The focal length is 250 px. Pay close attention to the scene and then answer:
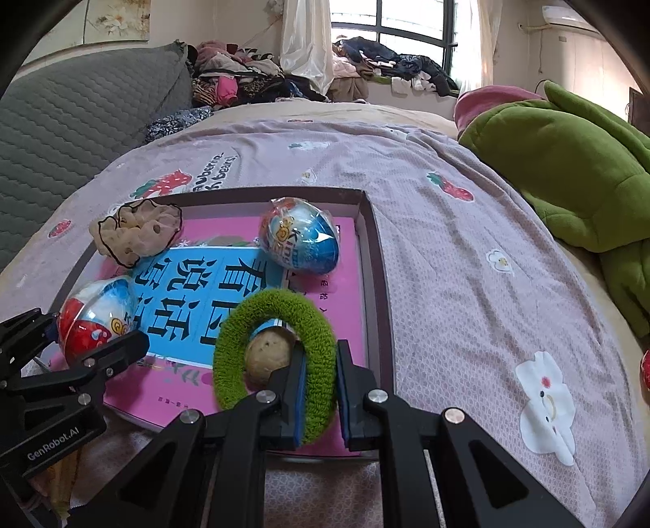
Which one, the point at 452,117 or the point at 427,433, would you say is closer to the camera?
the point at 427,433

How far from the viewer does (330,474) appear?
10.5 centimetres

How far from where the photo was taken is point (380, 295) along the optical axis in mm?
159

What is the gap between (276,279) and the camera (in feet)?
0.637

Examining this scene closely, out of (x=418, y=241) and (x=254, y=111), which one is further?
(x=254, y=111)

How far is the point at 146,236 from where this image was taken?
0.188 m

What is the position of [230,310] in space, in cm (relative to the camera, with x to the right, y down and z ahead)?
(-6.8, 1.9, 17.4)

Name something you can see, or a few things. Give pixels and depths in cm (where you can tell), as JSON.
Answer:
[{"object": "fuzzy green hair ring", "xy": [277, 350]}, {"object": "green blanket", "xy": [569, 171]}, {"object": "grey quilted headboard", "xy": [72, 122]}, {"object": "lilac bedspread", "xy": [466, 263], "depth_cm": 20.9}]

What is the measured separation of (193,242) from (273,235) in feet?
0.363

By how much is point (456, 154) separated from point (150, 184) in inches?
22.04

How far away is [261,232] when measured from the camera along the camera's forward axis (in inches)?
7.14

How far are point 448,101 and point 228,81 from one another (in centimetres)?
213.6

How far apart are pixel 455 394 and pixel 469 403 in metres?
0.012

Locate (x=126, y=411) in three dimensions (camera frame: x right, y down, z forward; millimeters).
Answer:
(-134, 87, 113)

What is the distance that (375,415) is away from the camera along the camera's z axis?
7.3cm

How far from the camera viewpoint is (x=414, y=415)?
0.222ft

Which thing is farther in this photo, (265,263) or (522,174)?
(522,174)

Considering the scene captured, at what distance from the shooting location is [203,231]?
234 millimetres
